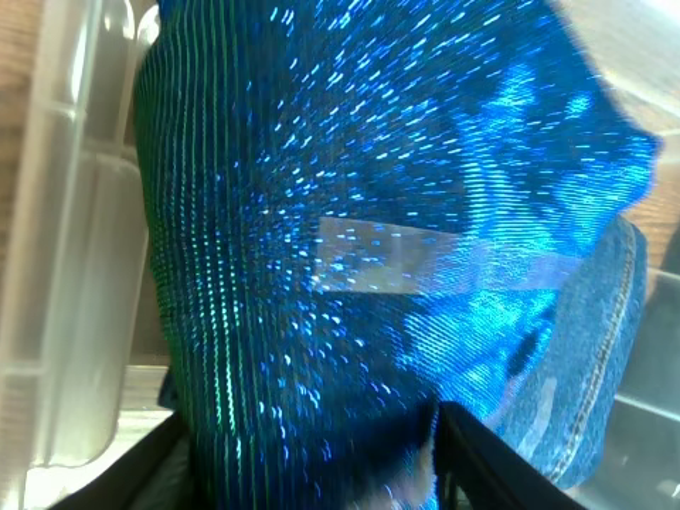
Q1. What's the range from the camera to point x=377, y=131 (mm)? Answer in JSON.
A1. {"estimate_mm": 91}

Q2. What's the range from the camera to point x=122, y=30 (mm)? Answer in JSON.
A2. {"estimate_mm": 201}

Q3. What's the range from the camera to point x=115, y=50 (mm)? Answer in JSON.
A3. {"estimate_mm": 201}

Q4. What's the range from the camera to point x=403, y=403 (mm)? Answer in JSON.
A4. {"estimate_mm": 91}

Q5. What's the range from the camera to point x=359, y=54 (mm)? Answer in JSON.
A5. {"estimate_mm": 89}

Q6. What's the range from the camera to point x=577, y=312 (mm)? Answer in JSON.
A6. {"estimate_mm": 269}

